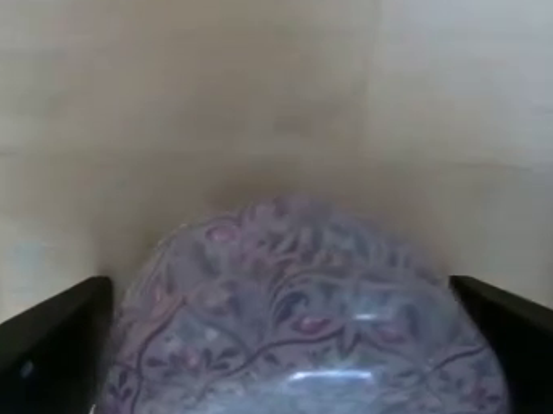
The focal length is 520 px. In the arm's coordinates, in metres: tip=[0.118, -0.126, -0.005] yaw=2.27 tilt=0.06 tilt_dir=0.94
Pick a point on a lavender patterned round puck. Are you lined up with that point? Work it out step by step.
Lavender patterned round puck: pixel (303, 350)
Where the gripper would land: (276, 297)
Error right in the picture ≈ 0.000 m
Error up in the picture ≈ 0.013 m (measured in the arm's xy plane; from this camera angle, the point appears below the landing spot)
Picture right, in the arm's axes = (cos(yaw), sin(yaw)) = (cos(2.27), sin(2.27)) = (-0.644, 0.765)
Picture up, in the arm's axes = (-sin(yaw), cos(yaw)) = (-0.765, -0.644)
Move = error right · picture right + error up · picture up = 0.000 · (-0.644, 0.765) + 0.013 · (-0.765, -0.644) = (-0.010, -0.008) m
Goal = tip + move = (0.118, -0.126) + (-0.010, -0.008) = (0.108, -0.134) m
Distance to move = √((-0.010)² + (-0.008)²) = 0.013 m
Lined up (within 0.02 m)? 0.013 < 0.02, so yes
